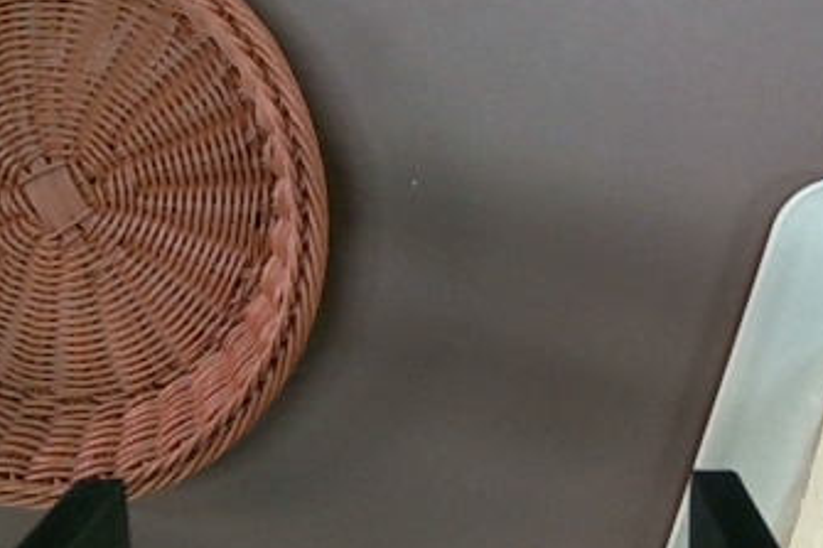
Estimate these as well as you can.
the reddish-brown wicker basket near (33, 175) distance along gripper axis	0.317 m
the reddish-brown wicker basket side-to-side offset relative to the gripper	Left: 0.208 m
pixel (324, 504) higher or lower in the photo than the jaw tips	Lower
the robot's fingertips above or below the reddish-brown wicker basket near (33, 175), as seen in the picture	Below
